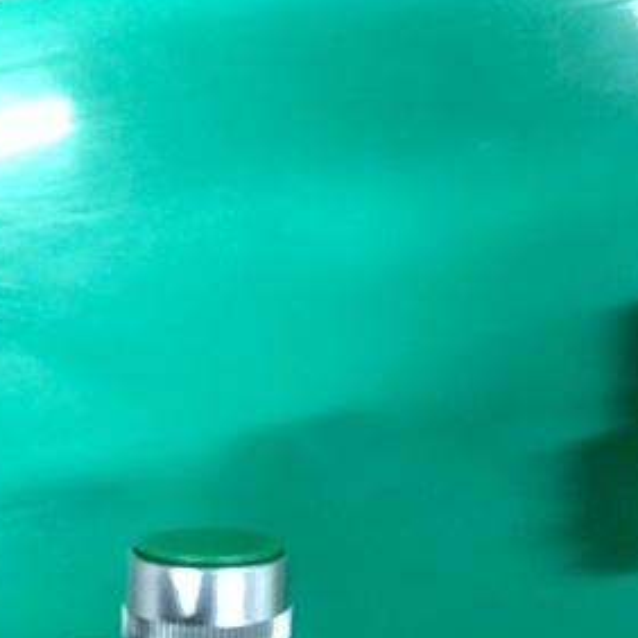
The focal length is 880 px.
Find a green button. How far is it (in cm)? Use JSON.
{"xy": [202, 548], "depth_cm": 14.5}
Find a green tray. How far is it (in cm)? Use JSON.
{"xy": [21, 211], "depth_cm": 18.1}
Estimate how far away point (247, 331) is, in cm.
18.9
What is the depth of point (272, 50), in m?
0.172
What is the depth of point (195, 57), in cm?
17.2
